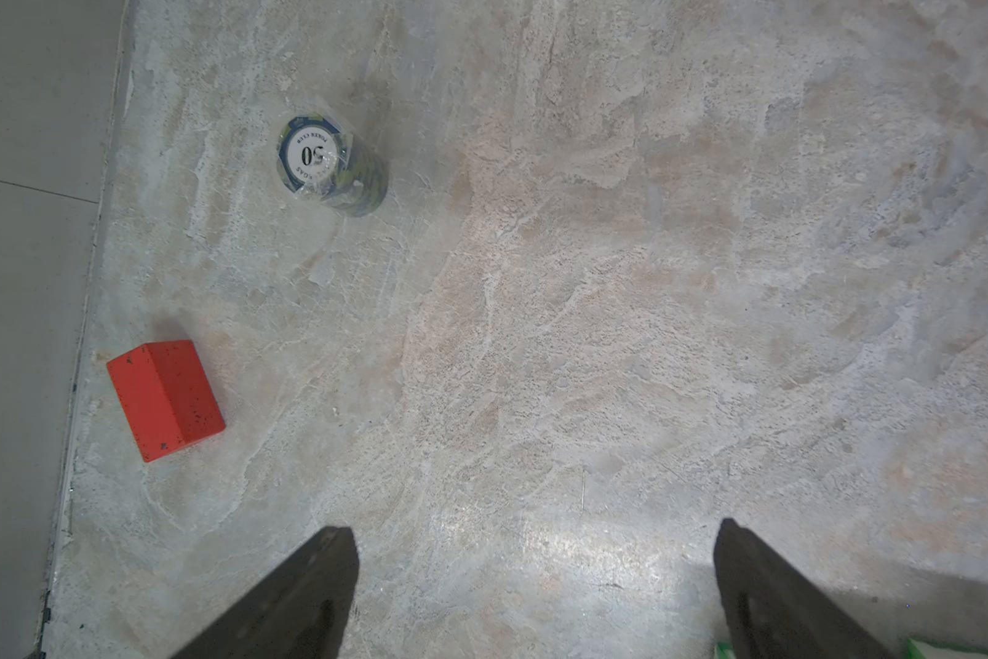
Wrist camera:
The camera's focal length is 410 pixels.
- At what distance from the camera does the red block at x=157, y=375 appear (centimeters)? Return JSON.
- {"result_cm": 22.7}
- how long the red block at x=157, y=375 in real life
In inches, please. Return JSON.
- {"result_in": 2.3}
